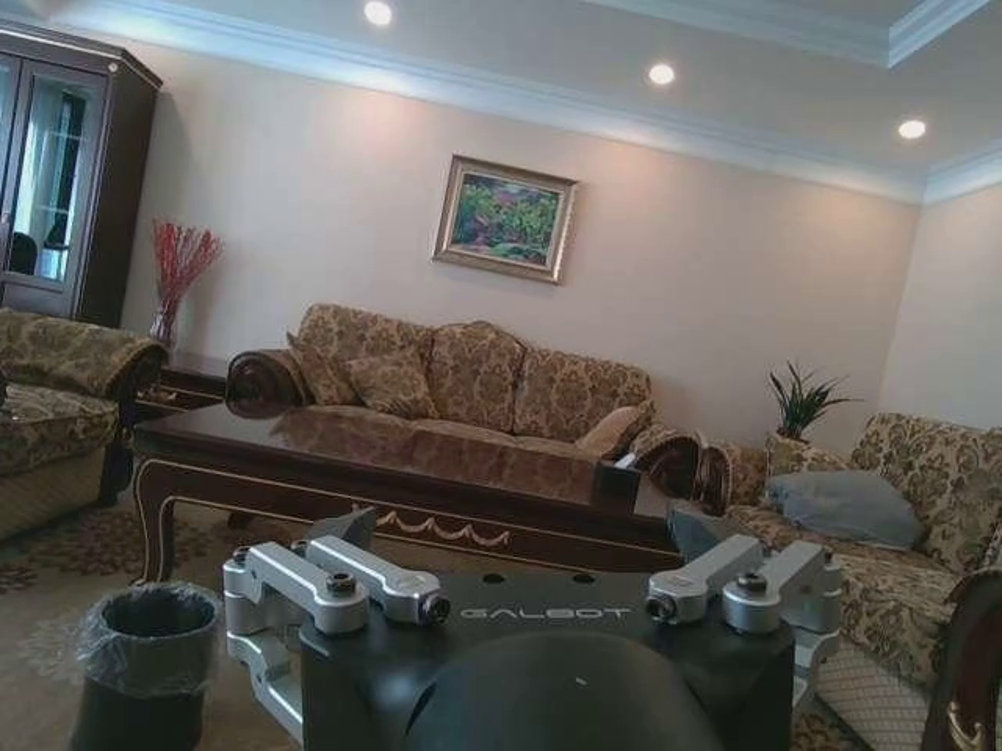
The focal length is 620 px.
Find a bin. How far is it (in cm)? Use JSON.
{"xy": [146, 654], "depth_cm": 107.5}
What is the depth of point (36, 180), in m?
3.283
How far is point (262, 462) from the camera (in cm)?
170.2
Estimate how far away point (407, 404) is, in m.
3.214
